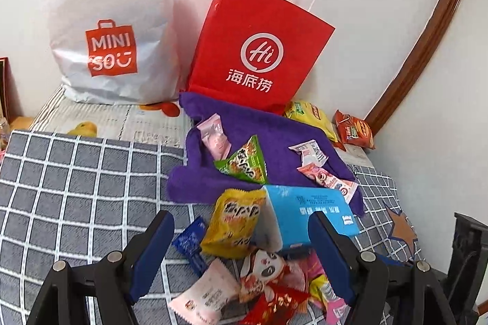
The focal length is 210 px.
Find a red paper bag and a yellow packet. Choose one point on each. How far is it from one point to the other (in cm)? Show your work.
Red paper bag: pixel (258, 46), depth ≈ 36.3 cm
Yellow packet: pixel (234, 219), depth ≈ 21.7 cm
Offset in the image plane ≈ 28.0 cm
Depth offset = 36.3 - 21.7 = 14.6 cm
Straight-line distance = sqrt(offset in the image plane^2 + depth offset^2) = sqrt(28.0^2 + 14.6^2) = 31.6 cm
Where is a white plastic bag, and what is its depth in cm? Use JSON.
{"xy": [109, 20], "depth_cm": 21.9}
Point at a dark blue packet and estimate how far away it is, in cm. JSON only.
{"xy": [188, 242], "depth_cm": 21.9}
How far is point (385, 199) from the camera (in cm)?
49.3
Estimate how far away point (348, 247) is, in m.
0.077
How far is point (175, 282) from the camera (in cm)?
19.4
